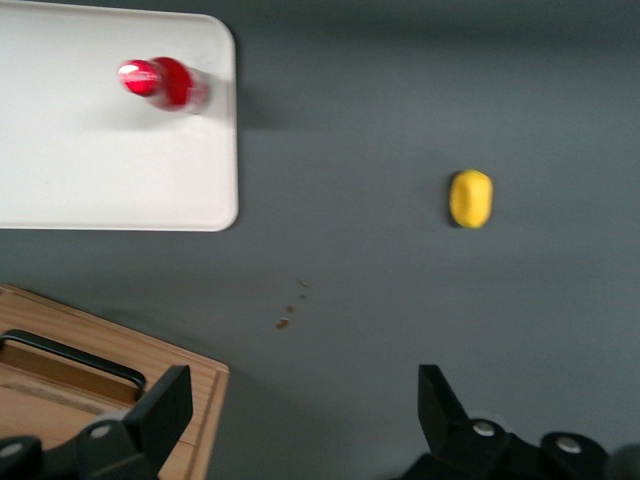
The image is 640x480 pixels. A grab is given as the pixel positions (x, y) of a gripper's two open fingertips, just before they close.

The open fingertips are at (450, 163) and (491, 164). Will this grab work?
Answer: No

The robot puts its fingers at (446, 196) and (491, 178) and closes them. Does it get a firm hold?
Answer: Yes

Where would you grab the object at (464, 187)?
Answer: [[442, 196], [495, 191]]

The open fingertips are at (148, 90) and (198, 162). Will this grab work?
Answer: No

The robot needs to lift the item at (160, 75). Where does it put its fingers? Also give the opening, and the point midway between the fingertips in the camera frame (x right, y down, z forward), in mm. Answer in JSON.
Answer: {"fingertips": [[154, 39], [161, 122]], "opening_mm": 70, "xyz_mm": [-151, -143, 346]}

